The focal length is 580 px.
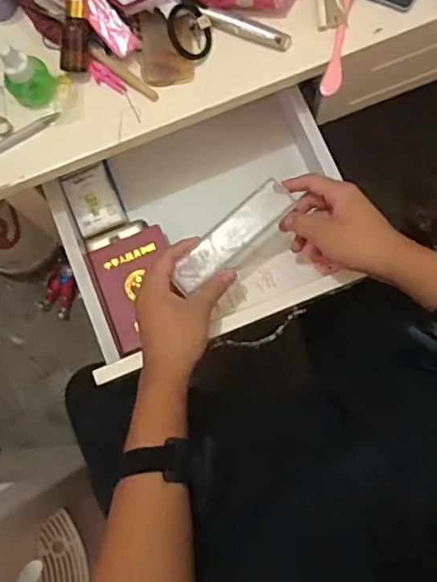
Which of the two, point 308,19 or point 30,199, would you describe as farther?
point 30,199

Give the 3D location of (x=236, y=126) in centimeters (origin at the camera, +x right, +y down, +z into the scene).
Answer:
(2.1, -20.1, 69.9)

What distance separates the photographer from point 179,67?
585 mm

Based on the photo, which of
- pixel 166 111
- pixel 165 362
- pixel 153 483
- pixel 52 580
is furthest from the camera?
pixel 52 580

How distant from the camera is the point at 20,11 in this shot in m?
0.59

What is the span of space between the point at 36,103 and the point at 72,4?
10.3 centimetres

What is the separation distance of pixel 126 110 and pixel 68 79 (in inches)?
2.62

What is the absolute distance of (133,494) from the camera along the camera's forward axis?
46.3cm

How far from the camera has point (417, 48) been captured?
738 millimetres

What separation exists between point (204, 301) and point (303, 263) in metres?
0.14

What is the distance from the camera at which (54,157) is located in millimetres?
578

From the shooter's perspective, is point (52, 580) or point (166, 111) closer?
point (166, 111)

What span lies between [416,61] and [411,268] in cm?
38.0

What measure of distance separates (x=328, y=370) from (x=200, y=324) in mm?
183

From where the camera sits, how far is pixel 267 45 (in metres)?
0.58

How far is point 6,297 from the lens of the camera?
125.7cm

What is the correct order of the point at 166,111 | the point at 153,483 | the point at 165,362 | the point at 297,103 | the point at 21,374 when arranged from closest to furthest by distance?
the point at 153,483
the point at 165,362
the point at 166,111
the point at 297,103
the point at 21,374

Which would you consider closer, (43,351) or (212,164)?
(212,164)

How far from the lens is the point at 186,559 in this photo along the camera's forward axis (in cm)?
45.7

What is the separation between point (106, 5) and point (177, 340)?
335mm

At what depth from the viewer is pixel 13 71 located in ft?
1.75

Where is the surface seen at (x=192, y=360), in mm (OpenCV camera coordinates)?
(-24, 63, 538)

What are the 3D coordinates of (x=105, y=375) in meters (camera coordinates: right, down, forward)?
(-0.116, 0.086, 0.602)
